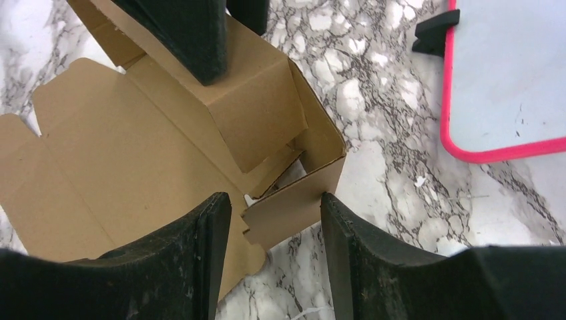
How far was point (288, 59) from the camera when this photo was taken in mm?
131

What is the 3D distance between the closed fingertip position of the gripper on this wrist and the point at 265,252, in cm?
6.0

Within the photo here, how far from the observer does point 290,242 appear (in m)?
0.197

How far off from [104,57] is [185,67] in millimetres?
212

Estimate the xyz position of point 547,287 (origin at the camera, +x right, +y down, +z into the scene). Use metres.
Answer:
(0.028, 0.013, 0.031)

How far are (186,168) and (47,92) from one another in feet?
0.560

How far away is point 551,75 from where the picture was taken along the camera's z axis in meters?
0.147

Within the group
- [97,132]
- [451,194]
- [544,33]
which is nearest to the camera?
[544,33]

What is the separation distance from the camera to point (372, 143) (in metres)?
0.218

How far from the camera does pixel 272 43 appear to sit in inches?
10.48

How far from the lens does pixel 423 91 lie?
231 millimetres

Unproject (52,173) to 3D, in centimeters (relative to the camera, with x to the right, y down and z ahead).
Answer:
(-18.9, 0.9, 23.2)

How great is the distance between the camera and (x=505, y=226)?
0.186 metres

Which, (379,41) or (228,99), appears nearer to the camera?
(228,99)

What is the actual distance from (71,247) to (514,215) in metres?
0.307

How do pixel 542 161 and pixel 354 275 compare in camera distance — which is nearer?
pixel 354 275

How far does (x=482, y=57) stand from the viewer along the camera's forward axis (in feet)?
0.604

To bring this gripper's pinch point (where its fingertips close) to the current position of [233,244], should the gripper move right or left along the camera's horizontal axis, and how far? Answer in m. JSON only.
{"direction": "left", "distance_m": 0.029}

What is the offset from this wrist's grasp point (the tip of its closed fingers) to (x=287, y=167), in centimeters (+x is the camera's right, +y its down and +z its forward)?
(0.7, -1.5, 5.6)

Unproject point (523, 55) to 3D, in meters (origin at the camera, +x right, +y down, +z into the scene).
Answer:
(0.136, -0.061, 0.163)

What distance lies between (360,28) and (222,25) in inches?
7.65

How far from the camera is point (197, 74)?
0.393 ft

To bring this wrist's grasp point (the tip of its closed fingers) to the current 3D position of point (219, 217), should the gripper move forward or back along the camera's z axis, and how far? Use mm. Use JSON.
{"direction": "back", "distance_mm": 26}

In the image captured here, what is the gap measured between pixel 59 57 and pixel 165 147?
0.173 meters

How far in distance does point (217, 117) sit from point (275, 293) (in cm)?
12.2

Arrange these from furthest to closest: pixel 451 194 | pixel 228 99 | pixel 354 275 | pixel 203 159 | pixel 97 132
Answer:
pixel 97 132
pixel 203 159
pixel 451 194
pixel 228 99
pixel 354 275
